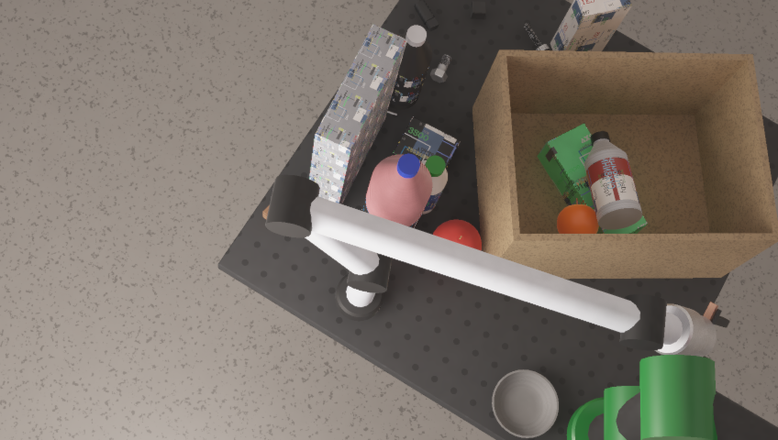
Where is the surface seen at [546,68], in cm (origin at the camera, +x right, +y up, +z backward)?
(24.3, 23.5, -169.5)

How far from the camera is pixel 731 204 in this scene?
5.743ft

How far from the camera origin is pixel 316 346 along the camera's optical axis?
7.968 ft

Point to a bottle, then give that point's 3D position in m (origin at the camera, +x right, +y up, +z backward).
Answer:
(412, 69), at (0.036, 0.234, -1.700)

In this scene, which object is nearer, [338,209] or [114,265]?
[338,209]

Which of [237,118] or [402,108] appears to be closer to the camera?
[402,108]

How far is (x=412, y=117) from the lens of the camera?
5.941 ft

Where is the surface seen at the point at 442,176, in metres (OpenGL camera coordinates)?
(0.082, 0.066, -1.671)

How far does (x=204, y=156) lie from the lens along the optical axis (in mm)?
2533

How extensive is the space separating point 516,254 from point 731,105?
1.452ft

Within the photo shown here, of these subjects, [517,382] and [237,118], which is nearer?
[517,382]

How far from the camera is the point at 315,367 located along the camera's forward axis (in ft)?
7.921

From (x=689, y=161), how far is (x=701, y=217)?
10.1 centimetres

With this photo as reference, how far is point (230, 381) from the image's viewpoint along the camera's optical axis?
2384 millimetres

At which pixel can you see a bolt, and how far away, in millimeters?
(441, 70), 1846 millimeters

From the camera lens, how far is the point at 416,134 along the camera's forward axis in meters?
1.802

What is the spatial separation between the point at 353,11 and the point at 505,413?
1.307 m

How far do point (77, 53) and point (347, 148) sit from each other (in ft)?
4.280

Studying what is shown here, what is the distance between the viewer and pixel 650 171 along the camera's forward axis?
1.857m
